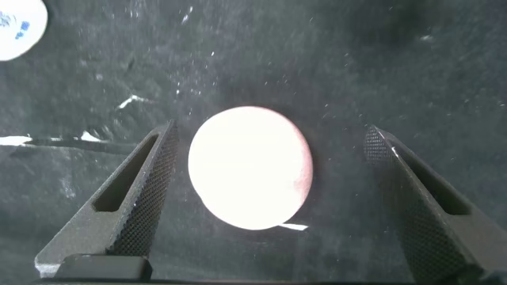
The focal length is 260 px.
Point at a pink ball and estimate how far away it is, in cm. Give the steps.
Position in the image: (249, 168)
Edge pixels: (188, 168), (312, 168)
Apparent size = 312 - 188 = 124 px
Physical size ≈ 6.3 cm
Depth = focal length * physical size / apparent size = 260 * 6.3 / 124 = 13.2 cm
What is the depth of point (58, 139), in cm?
17.6
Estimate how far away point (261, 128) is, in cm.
12.4
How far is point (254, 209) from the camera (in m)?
0.128
